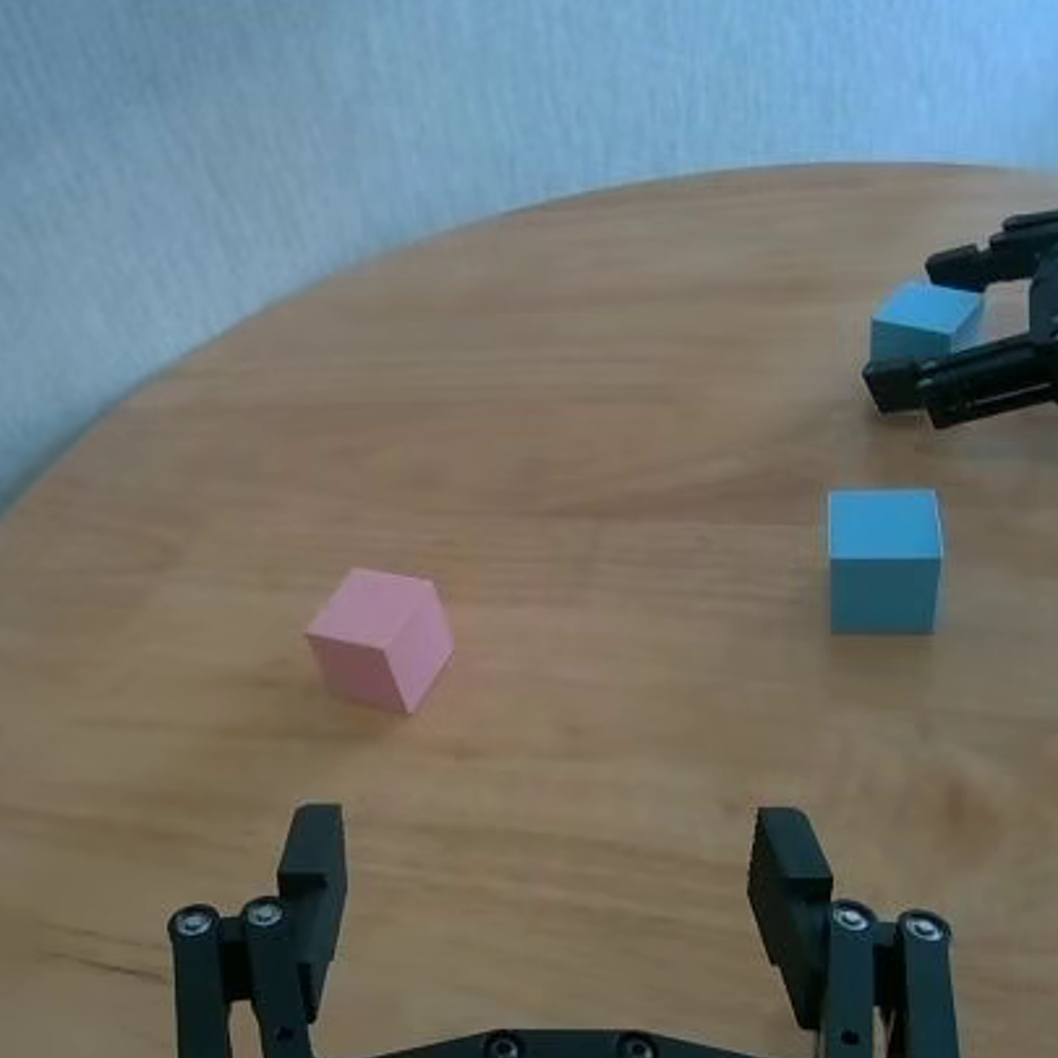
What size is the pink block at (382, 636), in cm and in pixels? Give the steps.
True size: about 4.4 cm
Edges: (345, 695), (419, 578)
Size in pixels = sqrt((419 - 345)^2 + (695 - 578)^2) = 138 px
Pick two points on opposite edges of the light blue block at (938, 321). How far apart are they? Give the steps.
True size: about 3.8 cm
Edges: (873, 321), (980, 321)
Size in pixels = 980 - 873 = 107 px
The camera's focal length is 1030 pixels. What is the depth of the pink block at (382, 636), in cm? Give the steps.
Distance from the camera = focal length * true size / size in pixels = 1030 * 4.4 / 138 = 32.8 cm
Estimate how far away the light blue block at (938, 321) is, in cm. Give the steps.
Distance from the camera = focal length * true size / size in pixels = 1030 * 3.8 / 107 = 36.6 cm
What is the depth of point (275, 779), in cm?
31.0
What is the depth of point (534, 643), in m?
0.331
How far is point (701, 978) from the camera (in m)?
0.237
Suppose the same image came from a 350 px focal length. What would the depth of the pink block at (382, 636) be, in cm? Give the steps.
Distance from the camera = focal length * true size / size in pixels = 350 * 4.4 / 138 = 11.2 cm
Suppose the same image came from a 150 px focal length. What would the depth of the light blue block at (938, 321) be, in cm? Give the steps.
Distance from the camera = focal length * true size / size in pixels = 150 * 3.8 / 107 = 5.3 cm
